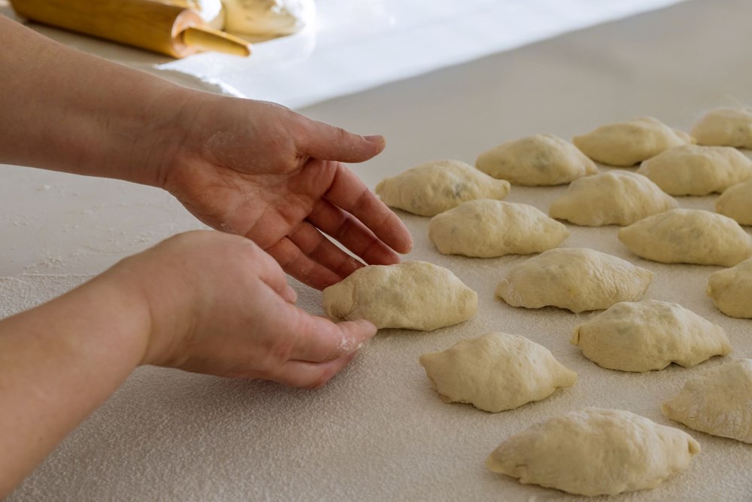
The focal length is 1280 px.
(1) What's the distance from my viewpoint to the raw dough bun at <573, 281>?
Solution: 32.6 inches.
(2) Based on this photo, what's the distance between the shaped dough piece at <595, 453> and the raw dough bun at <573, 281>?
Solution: 6.8 inches.
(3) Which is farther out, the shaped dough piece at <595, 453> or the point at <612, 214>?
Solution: The point at <612, 214>.
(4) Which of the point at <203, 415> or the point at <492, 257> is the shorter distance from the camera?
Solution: The point at <203, 415>.
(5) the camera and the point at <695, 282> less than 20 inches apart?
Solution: No.
